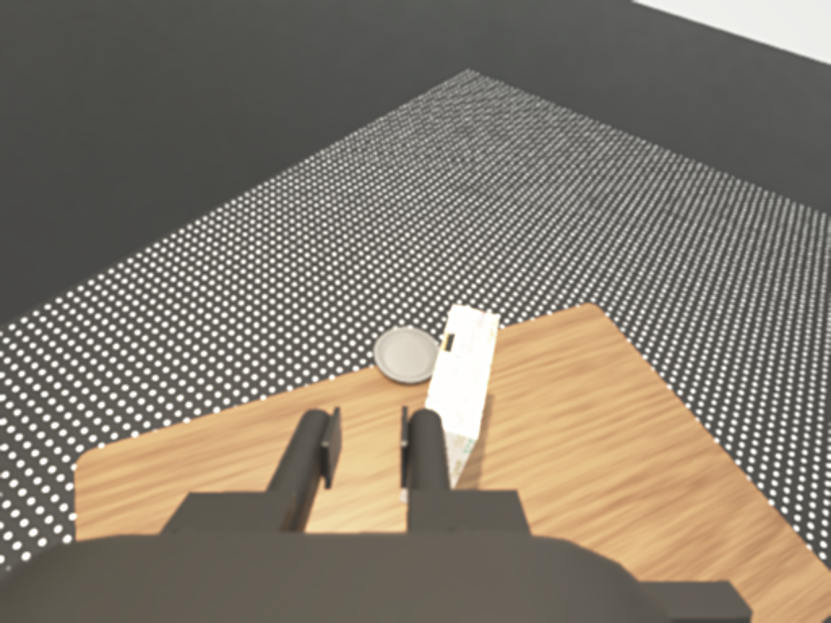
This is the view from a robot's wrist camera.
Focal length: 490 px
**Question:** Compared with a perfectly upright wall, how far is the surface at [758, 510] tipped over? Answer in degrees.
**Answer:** 90

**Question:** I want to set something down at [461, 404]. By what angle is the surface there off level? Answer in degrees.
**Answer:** 0

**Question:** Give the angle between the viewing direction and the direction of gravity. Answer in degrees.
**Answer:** 42

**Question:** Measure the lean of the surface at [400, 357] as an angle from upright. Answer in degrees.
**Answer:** 90

